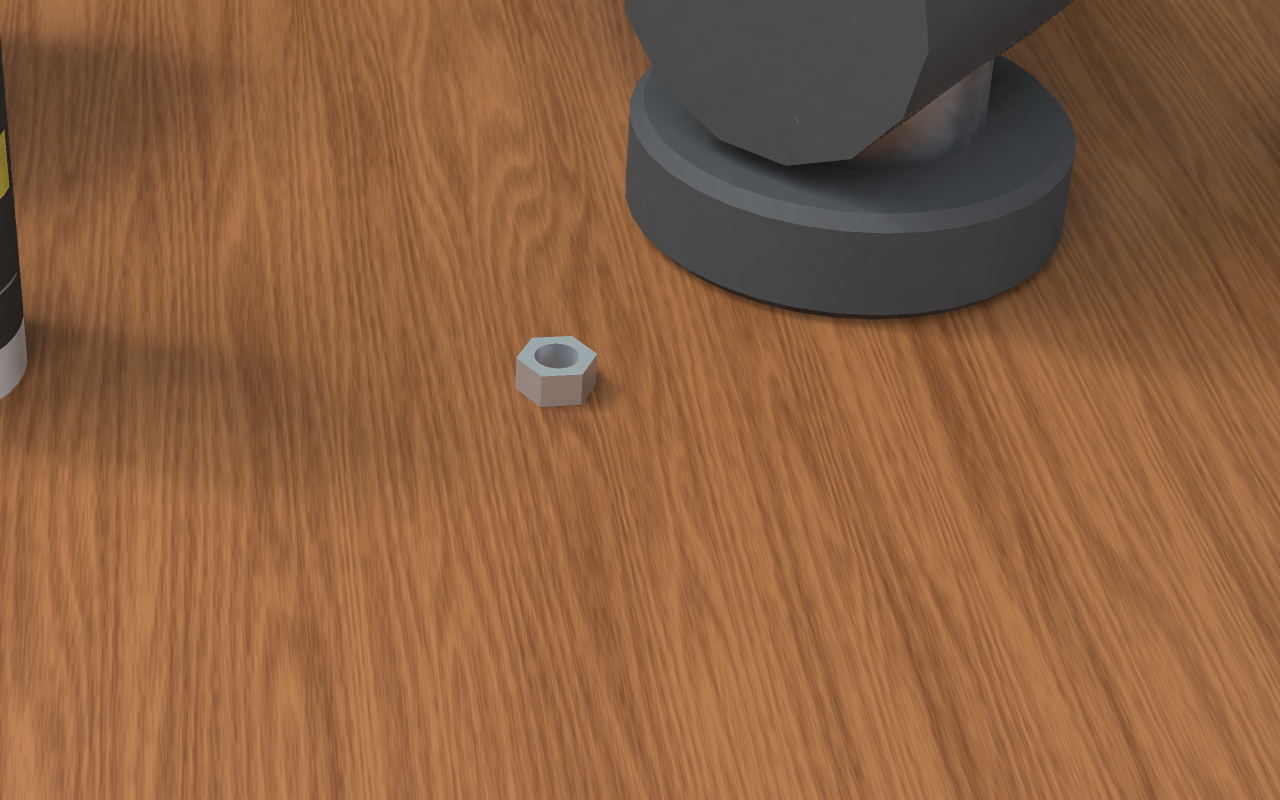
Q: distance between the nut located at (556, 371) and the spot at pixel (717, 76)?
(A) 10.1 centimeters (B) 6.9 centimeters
A
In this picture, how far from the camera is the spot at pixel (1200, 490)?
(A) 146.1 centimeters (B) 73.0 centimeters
B
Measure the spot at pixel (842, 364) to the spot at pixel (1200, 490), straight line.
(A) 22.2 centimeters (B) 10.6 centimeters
B
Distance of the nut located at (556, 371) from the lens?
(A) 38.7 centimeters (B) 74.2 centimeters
B
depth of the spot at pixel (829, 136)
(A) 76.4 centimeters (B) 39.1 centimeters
A
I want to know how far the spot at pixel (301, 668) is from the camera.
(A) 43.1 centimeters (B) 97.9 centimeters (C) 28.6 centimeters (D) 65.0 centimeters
D
